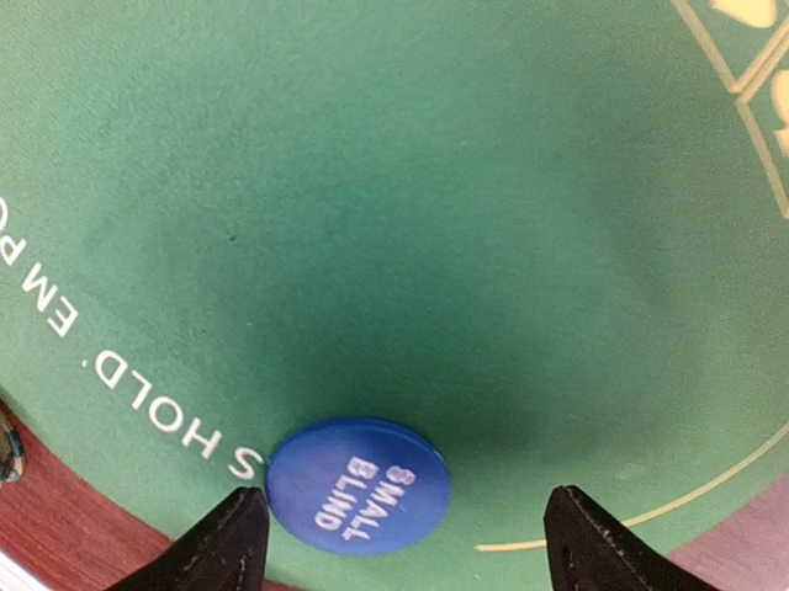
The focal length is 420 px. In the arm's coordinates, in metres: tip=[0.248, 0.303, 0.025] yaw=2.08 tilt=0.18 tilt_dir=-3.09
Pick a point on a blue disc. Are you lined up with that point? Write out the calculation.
Blue disc: pixel (358, 486)
Going straight down, the gripper lands at: (404, 496)
Error right in the picture ≈ -0.011 m
Error up in the picture ≈ 0.004 m
Picture right, in the arm's axes = (cos(yaw), sin(yaw)) = (cos(2.08), sin(2.08)) = (-0.487, 0.873)
Picture up, in the arm's axes = (-sin(yaw), cos(yaw)) = (-0.873, -0.487)
Move = error right · picture right + error up · picture up = -0.011 · (-0.487, 0.873) + 0.004 · (-0.873, -0.487) = (0.002, -0.012) m
Goal = tip + move = (0.248, 0.303) + (0.002, -0.012) = (0.250, 0.291) m
Length of the move = √(0.002² + (-0.012)²) = 0.012 m
Lined up (within 0.02 m)? 0.012 < 0.02, so yes
